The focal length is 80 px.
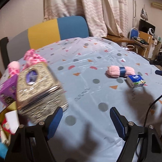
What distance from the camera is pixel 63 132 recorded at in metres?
0.16

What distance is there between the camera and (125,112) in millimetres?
178

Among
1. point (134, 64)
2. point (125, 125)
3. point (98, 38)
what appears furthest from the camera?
point (98, 38)

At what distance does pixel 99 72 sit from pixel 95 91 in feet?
0.35

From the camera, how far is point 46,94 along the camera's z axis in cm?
13.7

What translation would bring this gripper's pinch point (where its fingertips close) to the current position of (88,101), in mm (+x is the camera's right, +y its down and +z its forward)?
(14, 16, 98)

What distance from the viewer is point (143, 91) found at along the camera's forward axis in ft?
0.74

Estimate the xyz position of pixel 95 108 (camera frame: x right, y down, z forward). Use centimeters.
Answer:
(4.2, 7.8, 20.4)

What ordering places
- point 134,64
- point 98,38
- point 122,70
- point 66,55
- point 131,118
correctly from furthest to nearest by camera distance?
point 98,38, point 66,55, point 134,64, point 122,70, point 131,118

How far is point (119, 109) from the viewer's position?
0.19 metres

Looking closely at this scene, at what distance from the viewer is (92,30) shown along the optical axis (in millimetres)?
847

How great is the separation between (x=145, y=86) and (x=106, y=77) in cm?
18.4

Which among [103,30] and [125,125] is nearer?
[125,125]

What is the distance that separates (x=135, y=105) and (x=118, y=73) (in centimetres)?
14.3

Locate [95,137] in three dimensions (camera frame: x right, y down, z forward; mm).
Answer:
(33, 132, 141)

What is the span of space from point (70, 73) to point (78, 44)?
323mm

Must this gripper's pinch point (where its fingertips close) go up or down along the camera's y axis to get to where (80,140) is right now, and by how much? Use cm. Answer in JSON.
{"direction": "down", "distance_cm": 9.2}

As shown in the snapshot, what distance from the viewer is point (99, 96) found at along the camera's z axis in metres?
0.24

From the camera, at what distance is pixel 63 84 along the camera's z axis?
0.29 metres

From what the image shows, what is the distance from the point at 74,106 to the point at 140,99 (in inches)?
8.86

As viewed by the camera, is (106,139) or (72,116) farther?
(72,116)

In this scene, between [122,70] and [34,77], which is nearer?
[34,77]

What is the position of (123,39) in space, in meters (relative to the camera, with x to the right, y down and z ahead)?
(0.564, -0.589, 0.826)

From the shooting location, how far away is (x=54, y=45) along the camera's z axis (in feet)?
2.17

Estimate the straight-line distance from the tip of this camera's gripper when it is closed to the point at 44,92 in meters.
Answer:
0.08

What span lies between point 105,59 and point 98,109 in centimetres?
30.4

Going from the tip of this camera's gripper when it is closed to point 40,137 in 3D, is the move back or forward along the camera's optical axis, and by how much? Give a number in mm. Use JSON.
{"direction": "back", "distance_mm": 80}
